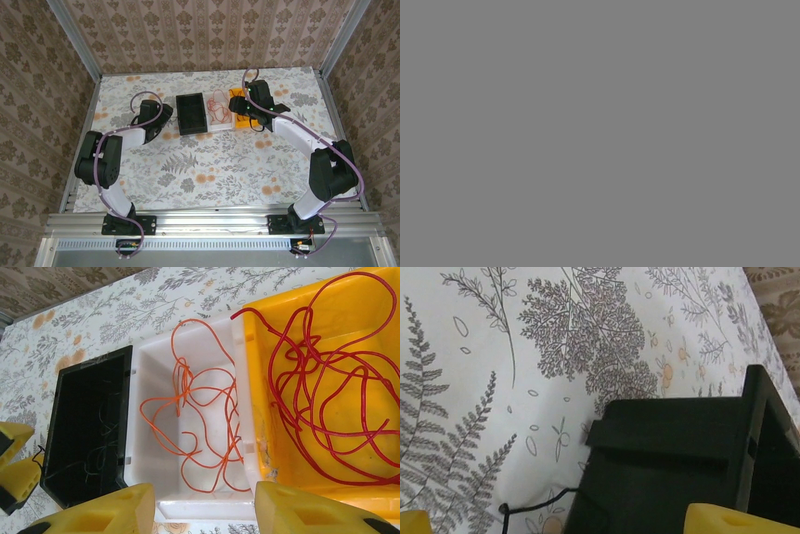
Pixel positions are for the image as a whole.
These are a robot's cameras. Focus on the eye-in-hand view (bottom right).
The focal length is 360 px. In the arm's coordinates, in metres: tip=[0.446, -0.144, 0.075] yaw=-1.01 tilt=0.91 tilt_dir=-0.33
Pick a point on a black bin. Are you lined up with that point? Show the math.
Black bin: pixel (667, 485)
Spot straight below the gripper: (449, 493)
Offset right in the image ≈ 0.067 m
Offset up in the image ≈ 0.000 m
Image right, in the arm's axes = (cos(yaw), sin(yaw)) = (cos(-1.01), sin(-1.01)) = (0.532, -0.847)
Image up, in the arm's axes = (-sin(yaw), cos(yaw)) = (0.847, 0.532)
Move = offset right * image right + offset up * image up = 0.067 * (0.532, -0.847) + 0.000 * (0.847, 0.532) = (0.036, -0.057) m
Target = tip + move = (0.446, -0.144) + (0.036, -0.057) = (0.482, -0.201) m
Length of the move = sqrt(0.036^2 + (-0.057)^2) = 0.067 m
Lined up (within 0.02 m)? 0.067 >= 0.02, so no
